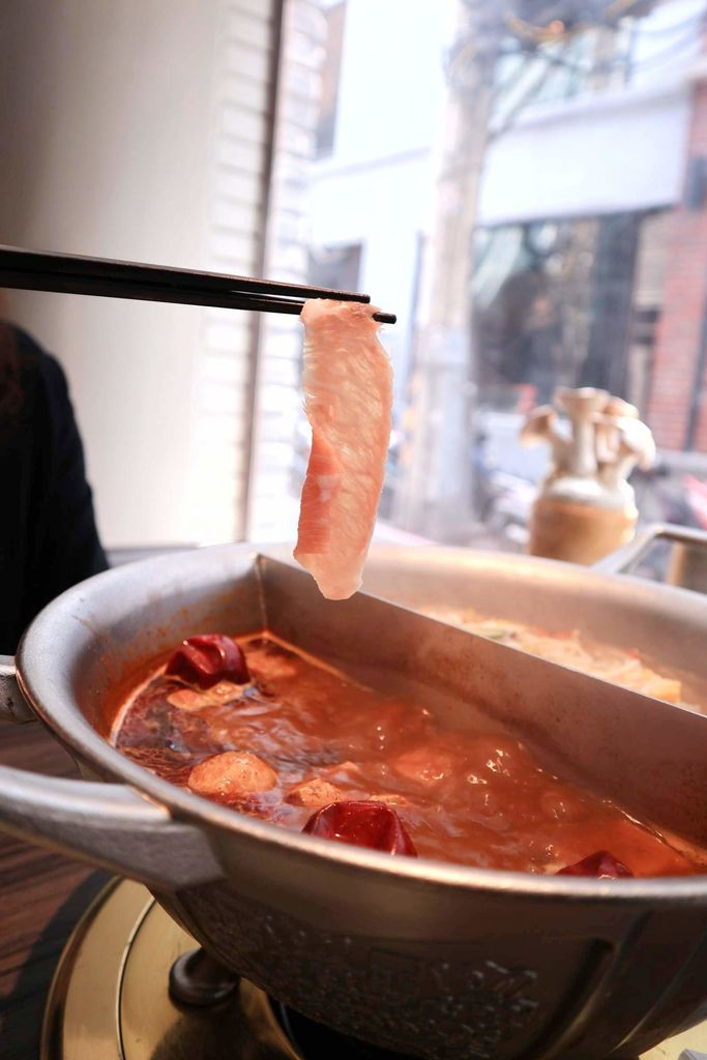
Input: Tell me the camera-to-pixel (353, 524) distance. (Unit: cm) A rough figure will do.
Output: Roughly 48 centimetres from the viewpoint.
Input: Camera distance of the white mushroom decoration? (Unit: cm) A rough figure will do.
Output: Approximately 92 centimetres.
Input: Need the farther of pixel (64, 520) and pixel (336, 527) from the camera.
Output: Pixel (64, 520) is the farther one.
